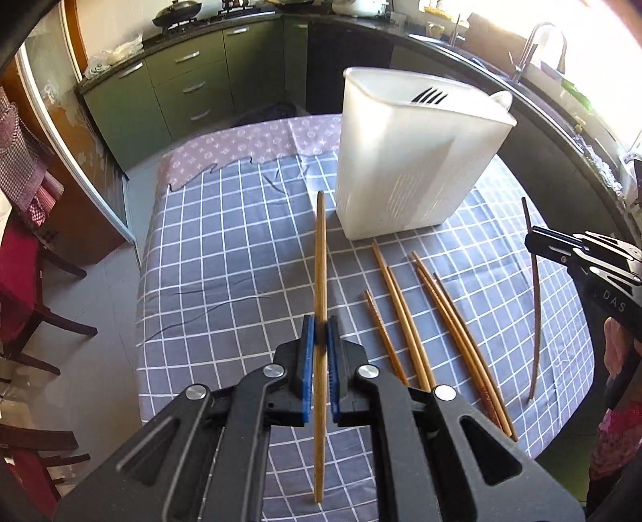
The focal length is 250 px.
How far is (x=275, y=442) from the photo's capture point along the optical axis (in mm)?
165

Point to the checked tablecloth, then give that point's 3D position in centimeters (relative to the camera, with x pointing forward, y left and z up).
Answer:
[225, 249], at (24.6, 9.8, 1.4)

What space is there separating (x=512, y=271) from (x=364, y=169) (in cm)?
24.6

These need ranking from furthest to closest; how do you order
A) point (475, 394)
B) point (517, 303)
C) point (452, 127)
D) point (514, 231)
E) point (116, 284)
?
point (116, 284) → point (514, 231) → point (517, 303) → point (475, 394) → point (452, 127)

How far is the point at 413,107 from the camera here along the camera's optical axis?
0.379 ft

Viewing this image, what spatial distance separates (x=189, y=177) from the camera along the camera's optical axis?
295 millimetres

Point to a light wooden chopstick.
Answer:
(320, 249)

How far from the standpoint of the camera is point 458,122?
128 millimetres

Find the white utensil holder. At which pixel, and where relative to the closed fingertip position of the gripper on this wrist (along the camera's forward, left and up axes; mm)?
(413, 161), offset (29, -69, 109)

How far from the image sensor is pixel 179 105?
1.12 m

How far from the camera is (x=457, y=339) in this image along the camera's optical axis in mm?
207

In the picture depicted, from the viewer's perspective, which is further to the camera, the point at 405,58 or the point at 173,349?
the point at 405,58

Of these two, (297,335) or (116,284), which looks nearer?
(297,335)

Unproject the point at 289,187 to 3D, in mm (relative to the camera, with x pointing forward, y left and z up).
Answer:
(287, 36, 91)

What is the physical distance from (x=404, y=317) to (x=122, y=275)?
1.31m

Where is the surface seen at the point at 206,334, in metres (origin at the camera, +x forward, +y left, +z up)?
(0.205, 0.104, -0.066)

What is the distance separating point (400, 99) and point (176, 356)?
0.30 metres

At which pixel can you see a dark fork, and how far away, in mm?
[431, 96], 158 mm

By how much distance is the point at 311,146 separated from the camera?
0.33m

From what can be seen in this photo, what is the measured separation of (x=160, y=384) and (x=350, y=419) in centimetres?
20.7

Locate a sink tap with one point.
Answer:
(525,56)

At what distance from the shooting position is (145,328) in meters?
0.20
